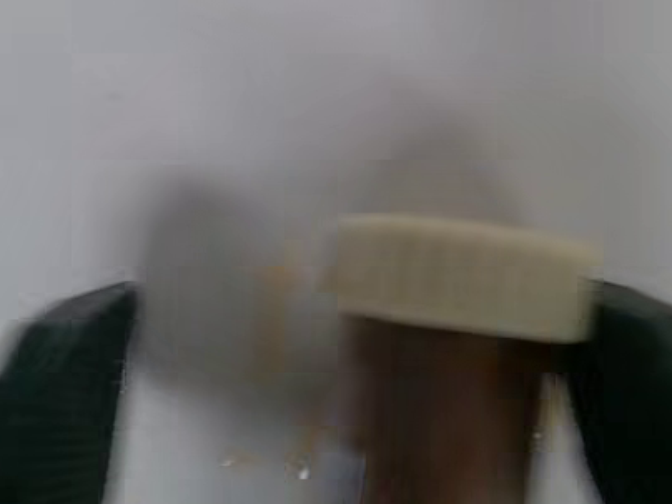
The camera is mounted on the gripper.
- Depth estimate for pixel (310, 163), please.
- 10.1 cm
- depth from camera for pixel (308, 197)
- 10.1 cm
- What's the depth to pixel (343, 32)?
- 10.1 cm
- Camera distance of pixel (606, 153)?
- 10.3 cm
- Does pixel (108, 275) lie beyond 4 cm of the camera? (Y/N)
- Y
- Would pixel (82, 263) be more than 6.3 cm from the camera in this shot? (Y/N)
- Y
